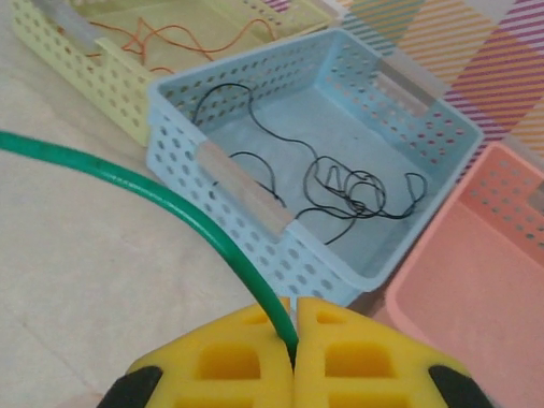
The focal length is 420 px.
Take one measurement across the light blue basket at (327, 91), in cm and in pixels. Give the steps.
True size ≈ 20.9 cm
Edge pixels: (188, 70), (415, 237)
Size in pixels = √((415 − 188)² + (237 − 70)²) = 282 px
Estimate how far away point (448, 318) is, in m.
0.359
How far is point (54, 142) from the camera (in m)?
0.338
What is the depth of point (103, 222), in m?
0.305
